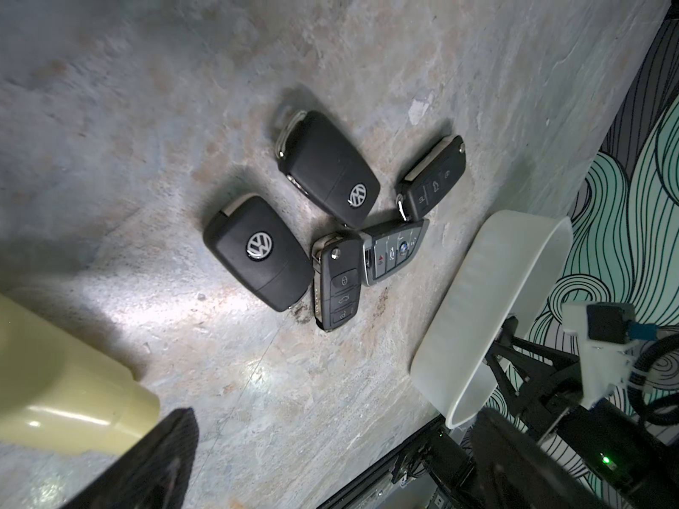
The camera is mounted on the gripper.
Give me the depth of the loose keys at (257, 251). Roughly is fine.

13 centimetres

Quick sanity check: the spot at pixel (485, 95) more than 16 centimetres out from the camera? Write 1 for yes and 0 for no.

1

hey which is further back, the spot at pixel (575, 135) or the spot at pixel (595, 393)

the spot at pixel (575, 135)

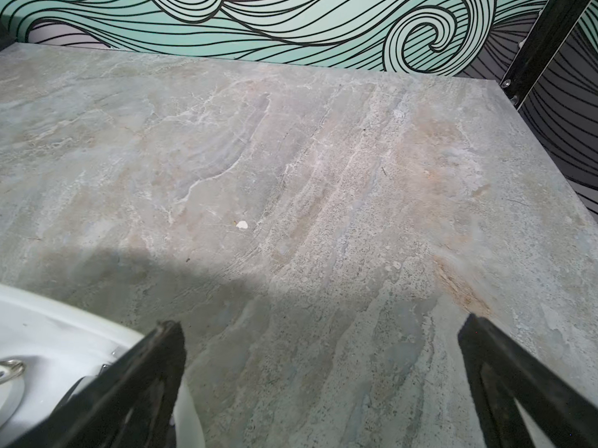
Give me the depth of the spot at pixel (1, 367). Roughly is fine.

16 centimetres

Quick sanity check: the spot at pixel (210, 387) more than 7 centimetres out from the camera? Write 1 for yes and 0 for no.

1

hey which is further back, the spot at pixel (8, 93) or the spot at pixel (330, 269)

the spot at pixel (8, 93)

